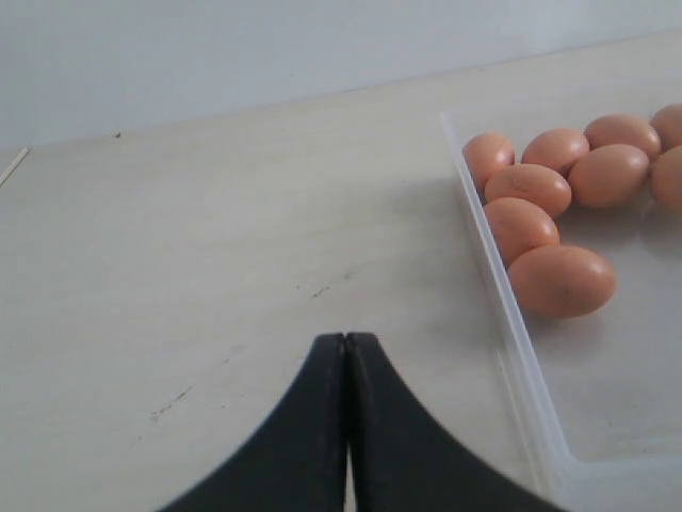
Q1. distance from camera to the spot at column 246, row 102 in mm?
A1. 657

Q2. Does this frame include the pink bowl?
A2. no

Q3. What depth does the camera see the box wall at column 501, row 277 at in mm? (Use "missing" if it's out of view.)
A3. 292

